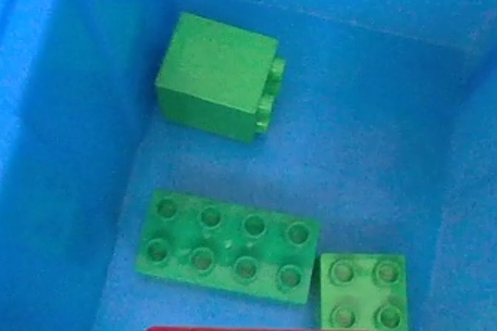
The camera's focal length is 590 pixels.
Treated as a south-up map, would the green lego at column 221, row 73 lie to the south of the smaller green brick at column 363, row 287? Yes.
If the blue bin at column 466, row 18 were slid sideways to the nearer side edge of the photo, which edge would it reach, left or right? Right.
If this photo were rotated 180 degrees, would the smaller green brick at column 363, row 287 end up right of centre? No.
If someone looked at this image through the back of the sheet, on which side of the green lego at column 221, row 73 would they see the smaller green brick at column 363, row 287, right or left? Left.
